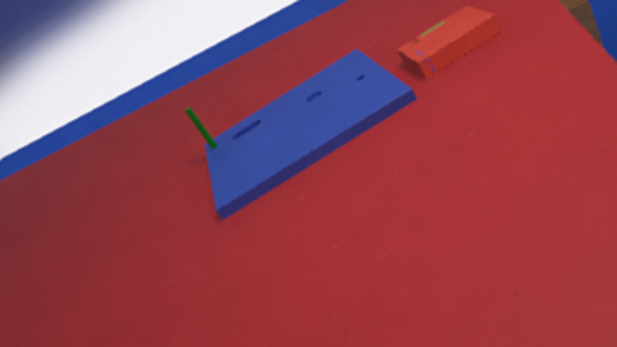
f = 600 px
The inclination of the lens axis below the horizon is 27°.
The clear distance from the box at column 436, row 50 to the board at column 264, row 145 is 1.8 centimeters.
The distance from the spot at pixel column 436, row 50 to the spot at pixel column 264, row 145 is 16.5 centimeters.
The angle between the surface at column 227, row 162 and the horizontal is 0°.
